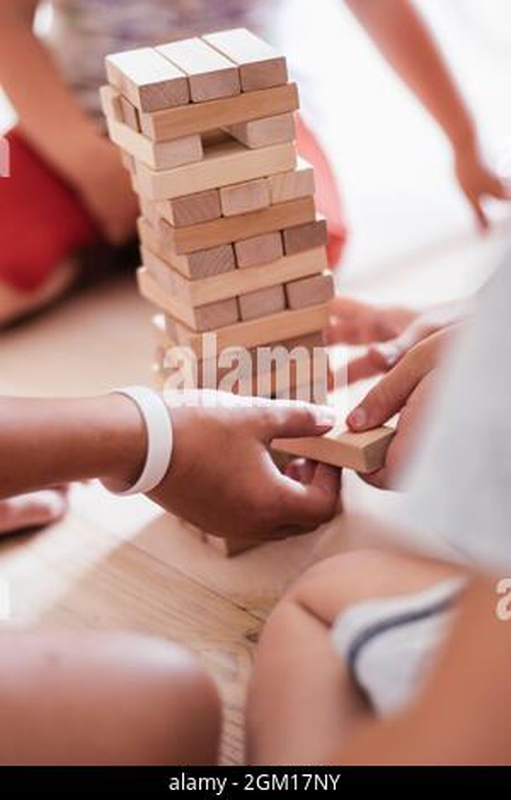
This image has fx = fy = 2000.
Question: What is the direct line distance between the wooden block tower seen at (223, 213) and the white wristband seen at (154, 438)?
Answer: Approx. 12.3 cm

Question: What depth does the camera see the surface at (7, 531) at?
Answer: Approx. 106.0 cm

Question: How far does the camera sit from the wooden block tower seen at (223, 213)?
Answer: Approx. 96.6 cm

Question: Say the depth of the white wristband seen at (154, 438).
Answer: Approx. 91.7 cm

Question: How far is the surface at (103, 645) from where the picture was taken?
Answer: Approx. 82.6 cm

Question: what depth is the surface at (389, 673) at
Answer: Approx. 80.6 cm

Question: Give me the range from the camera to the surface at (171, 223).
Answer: Approx. 96.7 cm

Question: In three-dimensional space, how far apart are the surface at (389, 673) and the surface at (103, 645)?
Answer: Approx. 11.9 cm

